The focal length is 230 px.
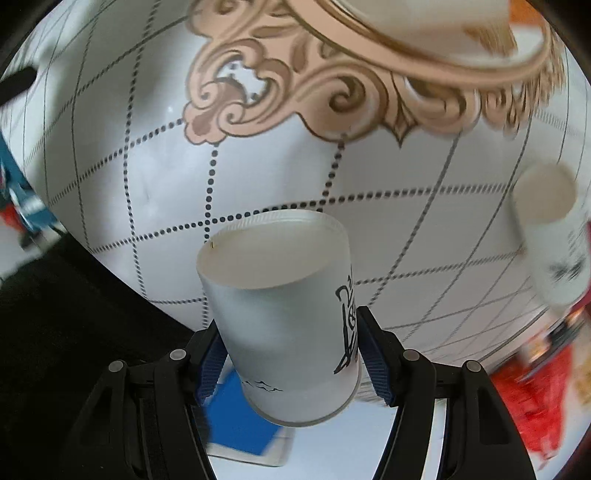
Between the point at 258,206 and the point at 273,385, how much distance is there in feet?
0.257

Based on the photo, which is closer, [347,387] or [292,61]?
[292,61]

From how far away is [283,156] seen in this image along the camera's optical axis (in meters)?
0.090

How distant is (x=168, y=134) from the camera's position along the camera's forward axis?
80 mm

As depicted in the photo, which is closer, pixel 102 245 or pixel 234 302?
pixel 234 302

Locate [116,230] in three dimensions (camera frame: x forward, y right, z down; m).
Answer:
(0.106, -0.107, -0.012)

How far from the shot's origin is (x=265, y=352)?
2.88 inches

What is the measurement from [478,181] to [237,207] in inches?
5.11

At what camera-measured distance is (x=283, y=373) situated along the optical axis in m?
0.077

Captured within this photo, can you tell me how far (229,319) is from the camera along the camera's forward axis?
73mm

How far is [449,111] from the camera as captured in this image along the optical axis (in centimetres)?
7.4

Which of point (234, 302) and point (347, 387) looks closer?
point (234, 302)

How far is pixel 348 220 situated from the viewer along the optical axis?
0.351 ft

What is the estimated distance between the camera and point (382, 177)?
0.094m

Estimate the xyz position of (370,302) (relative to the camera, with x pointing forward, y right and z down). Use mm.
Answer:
(140, 49, 34)

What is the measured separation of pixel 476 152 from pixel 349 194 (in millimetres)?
77

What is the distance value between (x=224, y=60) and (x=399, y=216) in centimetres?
10.8

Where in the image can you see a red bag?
[535,398]
